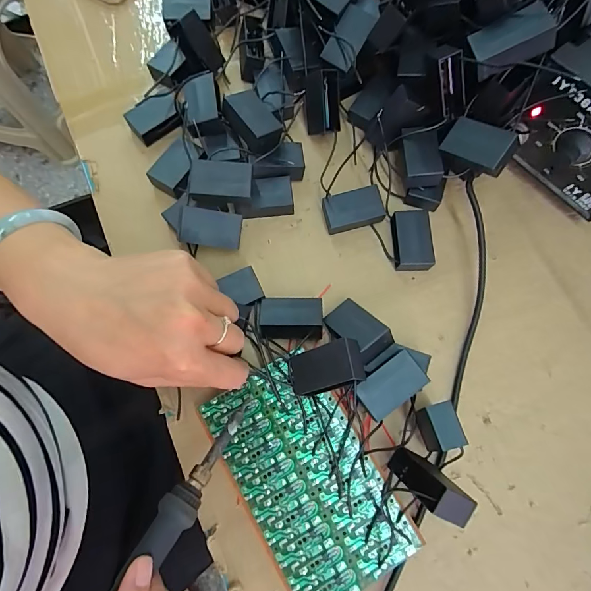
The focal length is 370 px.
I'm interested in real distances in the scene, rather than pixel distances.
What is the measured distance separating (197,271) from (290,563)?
205 mm

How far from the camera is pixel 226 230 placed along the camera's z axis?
11.52 inches

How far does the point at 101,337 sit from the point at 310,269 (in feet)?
0.562

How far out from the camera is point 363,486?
26.0cm

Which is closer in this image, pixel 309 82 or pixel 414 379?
pixel 414 379

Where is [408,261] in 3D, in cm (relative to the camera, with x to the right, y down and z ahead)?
(9.2, -2.8, 29.9)

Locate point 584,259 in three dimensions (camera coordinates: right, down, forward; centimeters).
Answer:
(24.7, -3.0, 31.6)

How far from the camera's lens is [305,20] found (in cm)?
32.9

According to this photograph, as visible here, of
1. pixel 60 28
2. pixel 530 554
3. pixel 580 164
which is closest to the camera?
pixel 530 554

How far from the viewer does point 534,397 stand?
0.945 feet

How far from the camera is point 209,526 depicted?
263 mm

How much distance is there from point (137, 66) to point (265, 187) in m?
0.194

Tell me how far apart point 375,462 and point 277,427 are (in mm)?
75

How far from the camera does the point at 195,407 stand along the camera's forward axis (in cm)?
28.2

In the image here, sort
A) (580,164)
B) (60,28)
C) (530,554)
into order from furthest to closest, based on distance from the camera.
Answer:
(60,28)
(580,164)
(530,554)

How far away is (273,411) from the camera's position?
0.273 metres

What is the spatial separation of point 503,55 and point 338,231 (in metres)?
0.168

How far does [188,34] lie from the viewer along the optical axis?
31.4 centimetres

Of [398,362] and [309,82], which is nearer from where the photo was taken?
[398,362]

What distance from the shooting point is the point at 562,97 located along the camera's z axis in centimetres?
26.6

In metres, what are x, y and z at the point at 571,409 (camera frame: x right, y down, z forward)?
(0.214, 0.088, 0.287)

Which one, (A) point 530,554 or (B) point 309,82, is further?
(B) point 309,82
